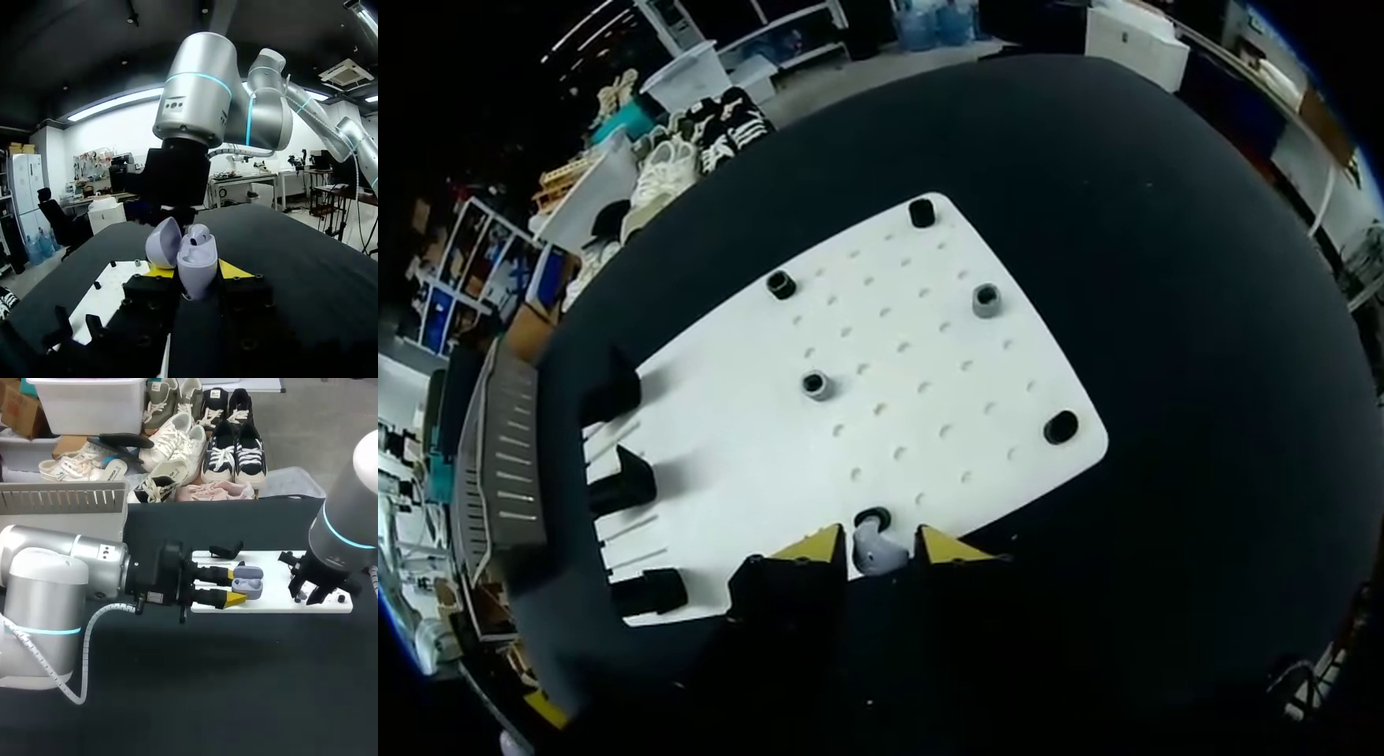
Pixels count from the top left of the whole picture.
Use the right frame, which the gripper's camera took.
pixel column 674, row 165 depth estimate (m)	0.616
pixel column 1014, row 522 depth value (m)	0.123
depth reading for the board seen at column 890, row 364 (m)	0.147
